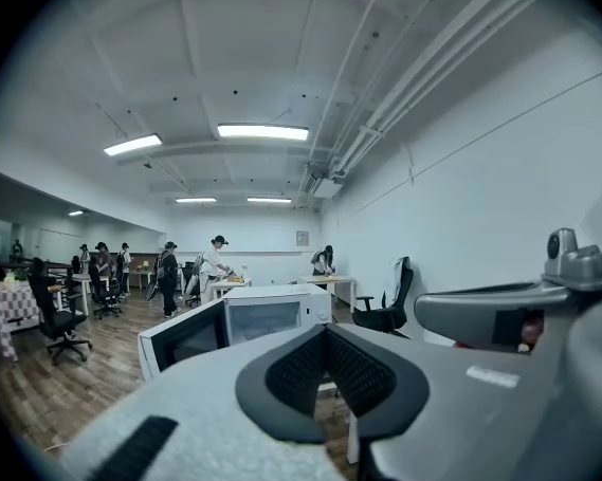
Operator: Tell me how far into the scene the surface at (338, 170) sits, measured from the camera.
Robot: 2.94 m or so.
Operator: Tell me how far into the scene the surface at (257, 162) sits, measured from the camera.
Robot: 3.62 m or so.
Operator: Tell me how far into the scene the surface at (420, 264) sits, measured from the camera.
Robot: 1.62 m or so.
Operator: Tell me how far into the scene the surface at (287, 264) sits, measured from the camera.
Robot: 5.38 m or so.
